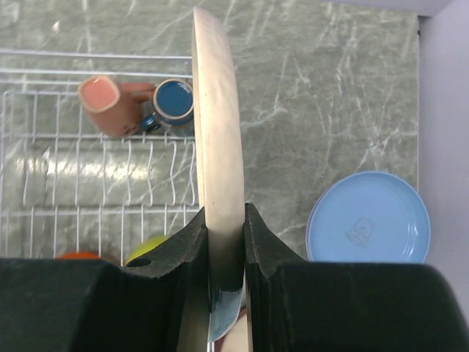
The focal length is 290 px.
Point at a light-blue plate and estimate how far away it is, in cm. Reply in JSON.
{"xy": [370, 218], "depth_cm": 46.2}
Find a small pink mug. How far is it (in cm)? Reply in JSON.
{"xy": [111, 103], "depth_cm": 33.1}
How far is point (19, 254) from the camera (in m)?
0.41
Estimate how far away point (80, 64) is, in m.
0.44
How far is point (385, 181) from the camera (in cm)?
45.2
